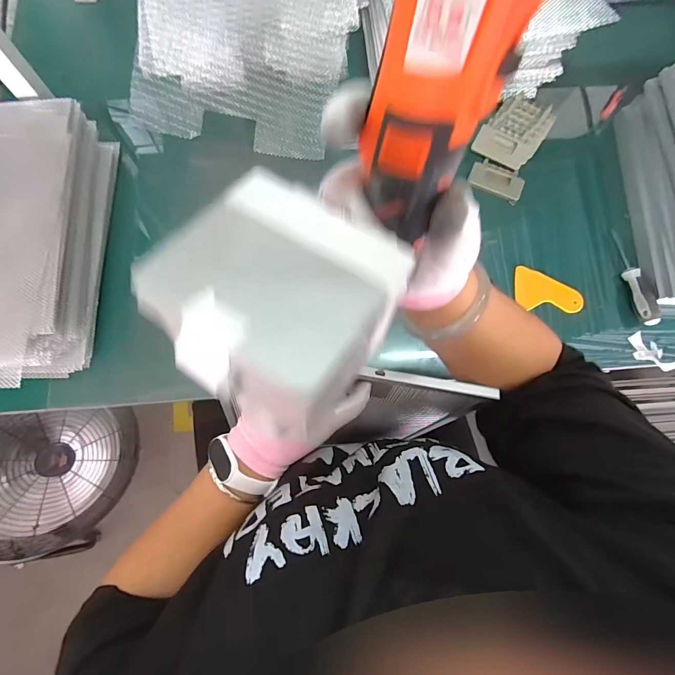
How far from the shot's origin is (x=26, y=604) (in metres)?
1.430

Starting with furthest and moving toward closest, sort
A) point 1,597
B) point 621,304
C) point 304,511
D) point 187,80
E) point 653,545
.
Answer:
point 1,597
point 621,304
point 187,80
point 304,511
point 653,545

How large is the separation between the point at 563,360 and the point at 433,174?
27.5cm

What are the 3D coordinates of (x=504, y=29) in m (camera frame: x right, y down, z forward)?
(0.047, -0.087, 0.105)

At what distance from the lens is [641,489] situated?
0.746ft

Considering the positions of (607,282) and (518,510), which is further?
(607,282)

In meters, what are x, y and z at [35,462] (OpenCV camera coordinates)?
(-0.700, 0.290, 0.865)

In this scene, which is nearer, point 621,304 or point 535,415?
point 535,415

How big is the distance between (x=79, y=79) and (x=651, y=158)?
0.956 metres

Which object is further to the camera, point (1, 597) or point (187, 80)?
point (1, 597)

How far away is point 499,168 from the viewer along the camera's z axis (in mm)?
609

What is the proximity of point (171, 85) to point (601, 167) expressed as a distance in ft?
2.349

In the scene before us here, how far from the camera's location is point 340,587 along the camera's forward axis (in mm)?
236

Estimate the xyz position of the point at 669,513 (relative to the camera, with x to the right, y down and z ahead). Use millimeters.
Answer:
(188, 100, 212)

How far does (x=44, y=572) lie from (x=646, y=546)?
203.5 cm

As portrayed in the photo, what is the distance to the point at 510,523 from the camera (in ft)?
0.762

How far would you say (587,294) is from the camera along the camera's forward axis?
69.2cm

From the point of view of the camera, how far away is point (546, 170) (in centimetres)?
79.7

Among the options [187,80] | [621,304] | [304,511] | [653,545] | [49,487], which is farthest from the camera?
[49,487]

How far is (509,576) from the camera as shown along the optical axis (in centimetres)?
20.5

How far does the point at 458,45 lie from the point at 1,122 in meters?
0.650

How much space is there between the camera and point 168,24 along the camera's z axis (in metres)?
0.489

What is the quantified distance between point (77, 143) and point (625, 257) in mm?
833
